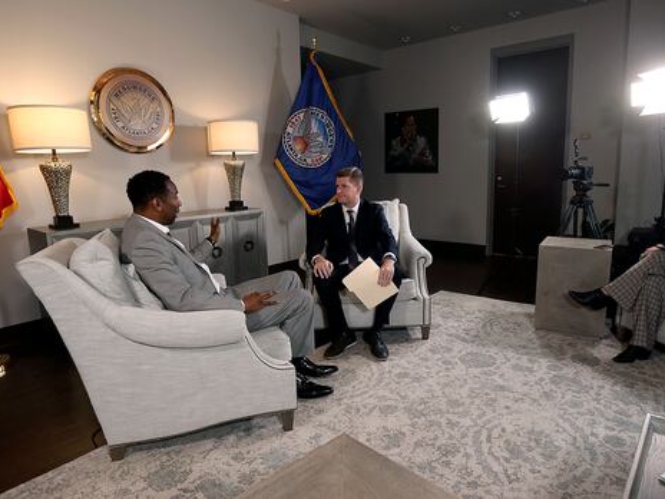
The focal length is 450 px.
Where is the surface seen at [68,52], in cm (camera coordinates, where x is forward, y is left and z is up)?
(315, 177, 133)

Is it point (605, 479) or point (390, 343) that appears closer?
point (605, 479)

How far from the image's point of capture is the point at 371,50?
5.75 metres

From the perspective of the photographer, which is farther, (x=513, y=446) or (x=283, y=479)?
(x=513, y=446)

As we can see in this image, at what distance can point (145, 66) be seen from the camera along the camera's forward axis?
356cm

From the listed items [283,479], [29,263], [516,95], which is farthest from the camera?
[516,95]

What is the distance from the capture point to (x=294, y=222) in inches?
191

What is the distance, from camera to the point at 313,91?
4.50m

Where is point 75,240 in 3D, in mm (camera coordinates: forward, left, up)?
(1921, 1054, 38)

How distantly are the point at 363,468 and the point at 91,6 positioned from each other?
11.6ft

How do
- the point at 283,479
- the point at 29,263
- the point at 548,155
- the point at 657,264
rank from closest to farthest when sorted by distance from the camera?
the point at 283,479, the point at 29,263, the point at 657,264, the point at 548,155

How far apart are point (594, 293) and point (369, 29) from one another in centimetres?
373

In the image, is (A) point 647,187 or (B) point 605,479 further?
(A) point 647,187

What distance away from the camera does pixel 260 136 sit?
4427 mm

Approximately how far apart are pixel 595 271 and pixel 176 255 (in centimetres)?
237

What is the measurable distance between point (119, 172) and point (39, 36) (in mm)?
962

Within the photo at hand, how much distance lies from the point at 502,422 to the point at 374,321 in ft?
3.22

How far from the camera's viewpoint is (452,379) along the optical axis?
7.53 ft

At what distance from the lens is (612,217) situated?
442cm

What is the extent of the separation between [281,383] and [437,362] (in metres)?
1.06

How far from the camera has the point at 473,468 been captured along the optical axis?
5.31 feet

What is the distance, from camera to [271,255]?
184 inches

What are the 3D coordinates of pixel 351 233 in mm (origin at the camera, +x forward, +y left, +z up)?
(2816, -125, 103)
